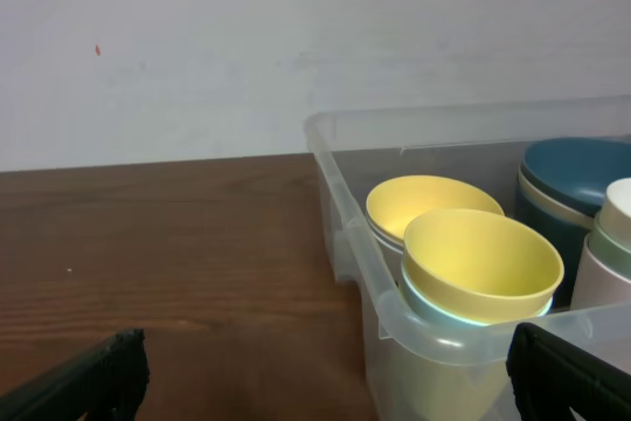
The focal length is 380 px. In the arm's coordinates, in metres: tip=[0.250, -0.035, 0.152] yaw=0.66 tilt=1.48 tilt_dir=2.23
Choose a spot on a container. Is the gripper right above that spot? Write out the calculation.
Container: at (436, 374)
Spot straight below the gripper: below the picture
Gap right in the picture ≈ 0.057 m
Gap up in the picture ≈ 0.048 m
Picture right, in the arm's axes = (cos(yaw), sin(yaw)) = (cos(0.66), sin(0.66)) = (0.790, 0.613)
Picture up, in the arm's axes = (-sin(yaw), cos(yaw)) = (-0.613, 0.790)
Move = gap right × picture right + gap up × picture up = 0.057 × (0.790, 0.613) + 0.048 × (-0.613, 0.790) = (0.016, 0.073) m
Target = tip + move = (0.250, -0.035) + (0.016, 0.073) = (0.266, 0.038) m
Distance to move = √(0.016² + 0.073²) = 0.075 m
Lined up (within 0.02 m)? 0.075 ≥ 0.02, so no
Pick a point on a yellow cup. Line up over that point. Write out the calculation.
Yellow cup: at (483, 263)
Spot straight below the gripper: below the picture
Gap right in the picture ≈ 0.095 m
Gap up in the picture ≈ 0.108 m
Picture right, in the arm's axes = (cos(yaw), sin(yaw)) = (cos(0.66), sin(0.66)) = (0.790, 0.613)
Picture up, in the arm's axes = (-sin(yaw), cos(yaw)) = (-0.613, 0.790)
Move = gap right × picture right + gap up × picture up = 0.095 × (0.790, 0.613) + 0.108 × (-0.613, 0.790) = (0.009, 0.144) m
Target = tip + move = (0.250, -0.035) + (0.009, 0.144) = (0.259, 0.109) m
Distance to move = √(0.009² + 0.144²) = 0.144 m
Lined up to begin with (within 0.02 m)? 0.144 ≥ 0.02, so no
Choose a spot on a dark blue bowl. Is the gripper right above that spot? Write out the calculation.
Dark blue bowl: at (570, 165)
Spot straight below the gripper: below the picture
Gap right in the picture ≈ 0.269 m
Gap up in the picture ≈ 0.308 m
Picture right, in the arm's axes = (cos(yaw), sin(yaw)) = (cos(0.66), sin(0.66)) = (0.790, 0.613)
Picture up, in the arm's axes = (-sin(yaw), cos(yaw)) = (-0.613, 0.790)
Move = gap right × picture right + gap up × picture up = 0.269 × (0.790, 0.613) + 0.308 × (-0.613, 0.790) = (0.024, 0.408) m
Target = tip + move = (0.250, -0.035) + (0.024, 0.408) = (0.274, 0.373) m
Distance to move = √(0.024² + 0.408²) = 0.409 m
Lined up (within 0.02 m)? 0.409 ≥ 0.02, so no
